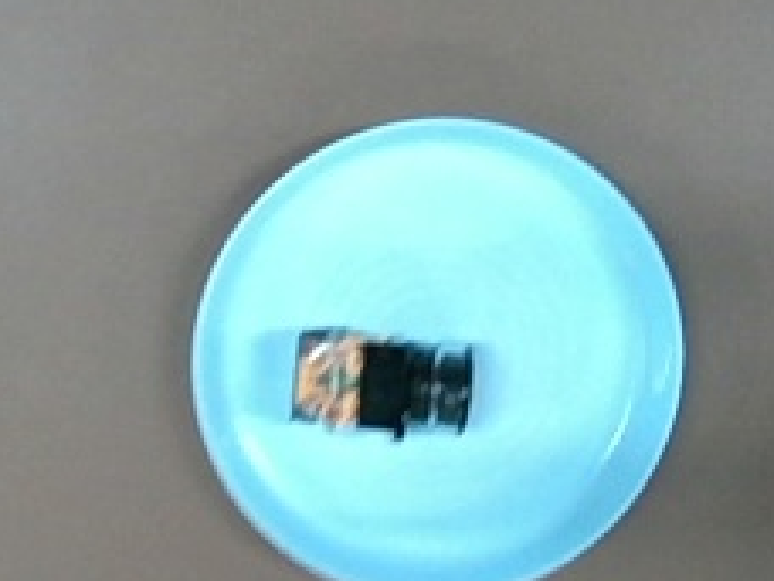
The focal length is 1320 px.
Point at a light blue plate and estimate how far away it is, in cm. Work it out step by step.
Pixel: (422, 232)
Opposite edges: (195, 360), (680, 360)
Span in pixels = 680 - 195 = 485 px
Physical span ≈ 18.6 cm
Depth = focal length · physical span / span in pixels = 1320 · 18.6 / 485 = 50.6 cm
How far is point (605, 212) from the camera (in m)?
0.50
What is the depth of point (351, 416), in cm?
49.1
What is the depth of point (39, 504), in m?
0.53
